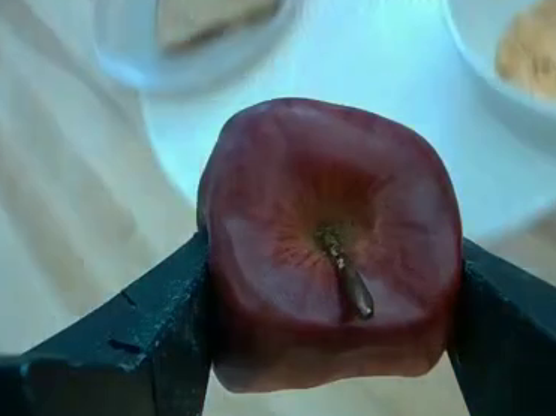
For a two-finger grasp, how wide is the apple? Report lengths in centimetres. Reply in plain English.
It measures about 4.6 cm.
